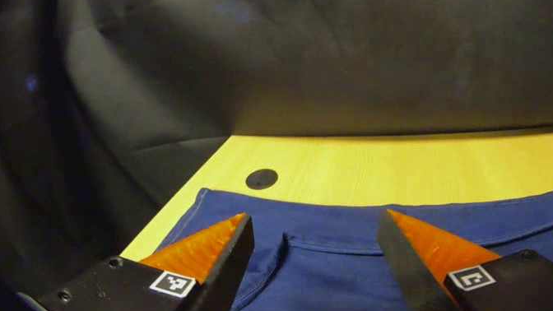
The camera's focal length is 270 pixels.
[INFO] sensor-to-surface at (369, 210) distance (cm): 31.2
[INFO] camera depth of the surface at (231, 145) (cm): 55.2
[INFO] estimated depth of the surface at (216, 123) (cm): 53.7
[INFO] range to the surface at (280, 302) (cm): 22.7
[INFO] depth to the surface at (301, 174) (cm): 42.2
